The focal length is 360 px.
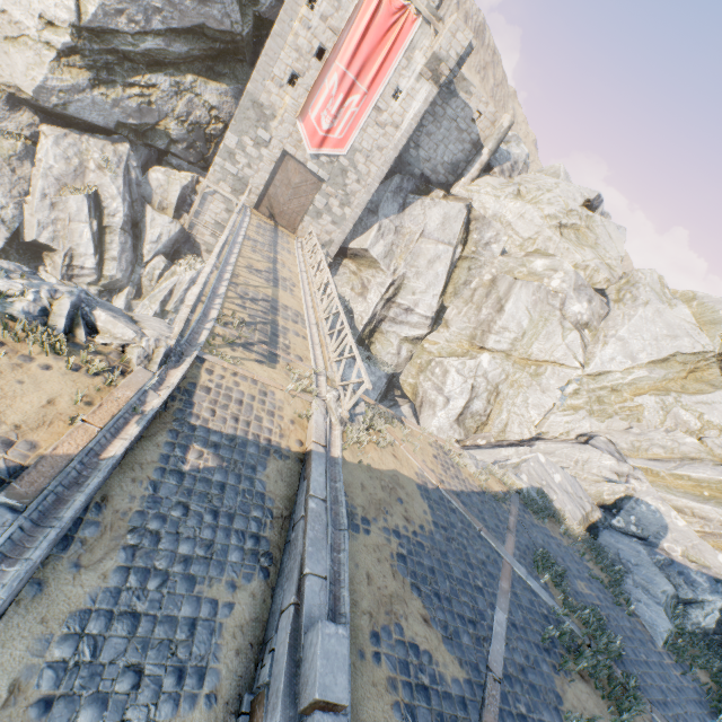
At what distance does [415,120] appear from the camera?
22.0 meters

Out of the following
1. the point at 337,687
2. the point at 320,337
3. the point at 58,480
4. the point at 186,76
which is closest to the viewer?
the point at 337,687

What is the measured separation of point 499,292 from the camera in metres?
24.5

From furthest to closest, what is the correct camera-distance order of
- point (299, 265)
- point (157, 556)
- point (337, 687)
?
point (299, 265) > point (157, 556) > point (337, 687)

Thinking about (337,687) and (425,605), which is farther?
(425,605)

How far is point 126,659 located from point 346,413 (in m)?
5.81

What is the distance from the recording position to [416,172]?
26422 mm

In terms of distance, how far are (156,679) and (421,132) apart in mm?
29440

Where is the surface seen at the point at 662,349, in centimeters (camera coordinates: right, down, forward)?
(1745, -68, 2088)

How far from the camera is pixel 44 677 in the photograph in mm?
3742

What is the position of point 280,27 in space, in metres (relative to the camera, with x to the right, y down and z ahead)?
(-4.18, -17.27, 18.70)

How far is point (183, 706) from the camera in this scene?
4.21 metres

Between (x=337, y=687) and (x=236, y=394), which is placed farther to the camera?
(x=236, y=394)

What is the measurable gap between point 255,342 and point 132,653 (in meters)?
6.73

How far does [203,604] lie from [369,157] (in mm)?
24084

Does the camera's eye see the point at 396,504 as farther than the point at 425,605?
Yes

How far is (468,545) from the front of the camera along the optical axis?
8.38m

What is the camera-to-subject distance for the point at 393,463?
9250 mm

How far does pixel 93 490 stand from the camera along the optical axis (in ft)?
14.8

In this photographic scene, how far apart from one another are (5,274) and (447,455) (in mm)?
11279

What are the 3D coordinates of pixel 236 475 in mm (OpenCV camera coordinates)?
(-2266, 2082, 6562)

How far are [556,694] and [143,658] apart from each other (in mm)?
6856

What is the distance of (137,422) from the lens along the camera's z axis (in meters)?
5.65
